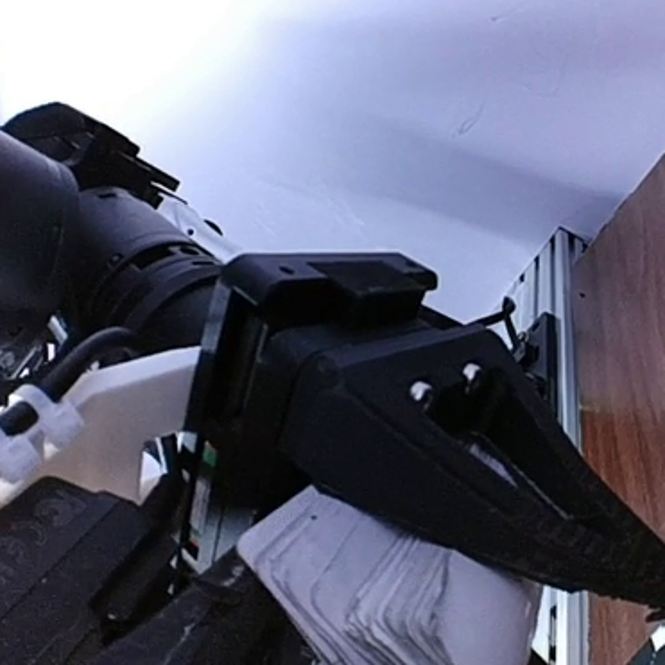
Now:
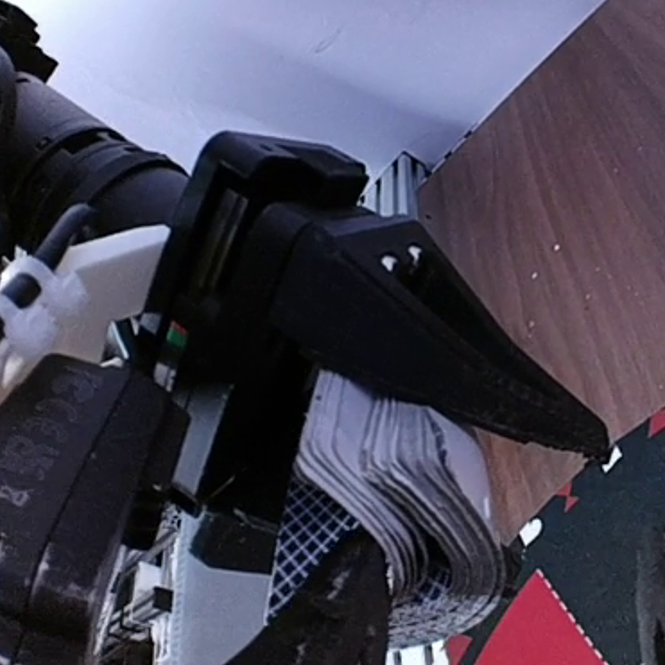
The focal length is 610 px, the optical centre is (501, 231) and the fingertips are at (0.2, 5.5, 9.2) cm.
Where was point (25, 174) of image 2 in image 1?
[97, 290]
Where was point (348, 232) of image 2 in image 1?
[367, 358]
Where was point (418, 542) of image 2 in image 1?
out of view
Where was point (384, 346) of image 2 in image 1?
[398, 486]
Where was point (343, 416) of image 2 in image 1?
[343, 556]
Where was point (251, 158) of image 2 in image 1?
[264, 284]
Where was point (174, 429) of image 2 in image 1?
[154, 560]
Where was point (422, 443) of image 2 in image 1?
[419, 598]
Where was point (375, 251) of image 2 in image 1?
[399, 379]
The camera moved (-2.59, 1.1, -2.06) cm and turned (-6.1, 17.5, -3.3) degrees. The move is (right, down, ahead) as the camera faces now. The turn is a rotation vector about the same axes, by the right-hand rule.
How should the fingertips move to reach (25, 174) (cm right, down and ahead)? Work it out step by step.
Same point in image 1: (97, 290)
Lens distortion: noticeable, but triangulation still works here
Without the rotation = (97, 290) rotated by (6.1, -17.5, 3.3) degrees = (-252, 195)
Shift in x = -252 - 25 = -277 px
Pixels from centre = -252 - 501 = -753 px
Depth = (focal length * move right - pixels from centre * move ahead) / shift = (610 * (-2.59) - (-753) * (-2.06)) / (-277) = (-1579.9 - 1551.18) / (-277) = -3131.08 / (-277) = 11.3 cm
Right of the camera ~ -11.2 cm
Down from the camera ~ -1.3 cm
From the fingertips = (right, down, depth) - fingertips = (-11.2, -1.3, 11.3) - (0.2, 5.5, 9.2) = (-11.4, -6.8, 2.1) cm
Between the fingers? no
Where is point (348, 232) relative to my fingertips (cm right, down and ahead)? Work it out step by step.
Same point in image 1: (367, 358)
Lens distortion: small
Without the rotation = (367, 358) rotated by (6.1, -17.5, 3.3) degrees = (148, 288)
Shift in x = 148 - 348 = -200 px
Pixels from centre = 148 - 501 = -353 px
Depth = (focal length * move right - pixels from centre * move ahead) / shift = (610 * (-2.59) - (-353) * (-2.06)) / (-200) = (-1579.9 - 727.18) / (-200) = -2307.08 / (-200) = 11.5 cm
Right of the camera = (x - centre x) * depth / focal length = (348 - 501) * 11.5 / 610 = -2.9 cm
Down from the camera = (y - centre y) * depth / focal length = (232 - 231) * 11.5 / 610 = 0.0 cm
From the fingertips = (right, down, depth) - fingertips = (-2.9, 0.0, 11.5) - (0.2, 5.5, 9.2) = (-3.1, -5.5, 2.3) cm
Between the fingers? no
